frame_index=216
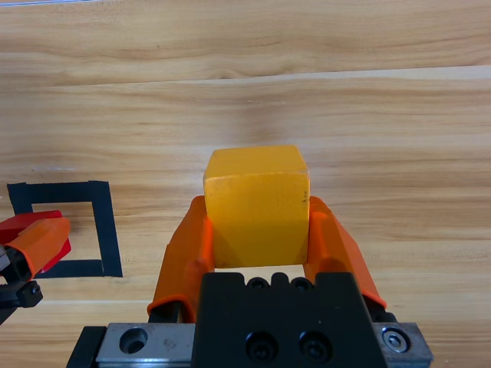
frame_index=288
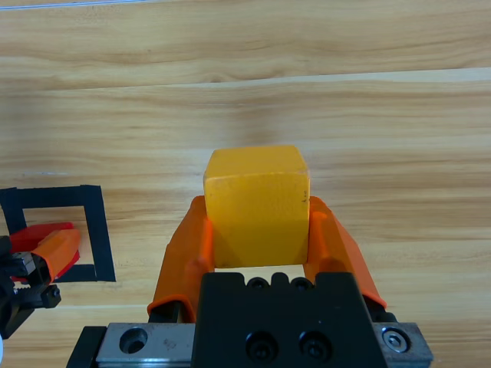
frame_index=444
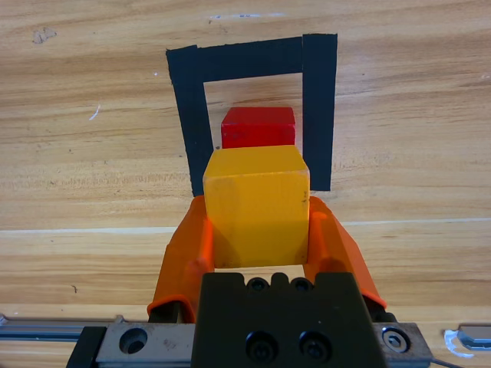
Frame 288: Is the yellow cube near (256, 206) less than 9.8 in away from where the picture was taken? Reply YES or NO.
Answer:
YES
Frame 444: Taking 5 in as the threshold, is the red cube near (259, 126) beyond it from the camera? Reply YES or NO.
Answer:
YES
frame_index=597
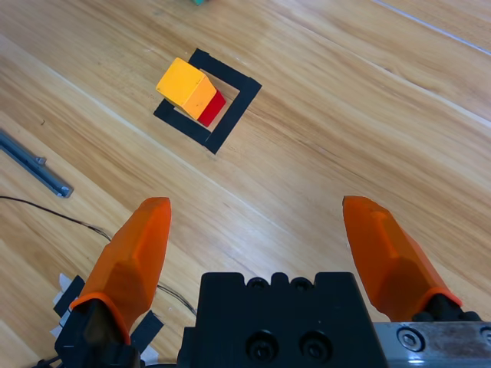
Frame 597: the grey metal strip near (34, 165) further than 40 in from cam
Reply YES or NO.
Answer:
NO
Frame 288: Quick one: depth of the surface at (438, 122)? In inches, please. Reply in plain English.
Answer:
10.3 in.
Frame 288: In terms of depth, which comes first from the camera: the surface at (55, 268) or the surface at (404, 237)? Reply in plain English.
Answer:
The surface at (55, 268) is nearer.
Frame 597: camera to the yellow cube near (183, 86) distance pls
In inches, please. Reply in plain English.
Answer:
11.8 in.
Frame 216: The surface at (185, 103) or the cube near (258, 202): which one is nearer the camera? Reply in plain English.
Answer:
The cube near (258, 202) is closer.
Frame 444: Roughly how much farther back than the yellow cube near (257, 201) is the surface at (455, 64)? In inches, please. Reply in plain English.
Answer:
That's about 2.3 in.
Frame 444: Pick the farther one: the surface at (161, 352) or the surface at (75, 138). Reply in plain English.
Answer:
The more distant is the surface at (75, 138).
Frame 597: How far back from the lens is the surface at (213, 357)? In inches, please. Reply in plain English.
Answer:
Roughly 2.6 in from the viewpoint.
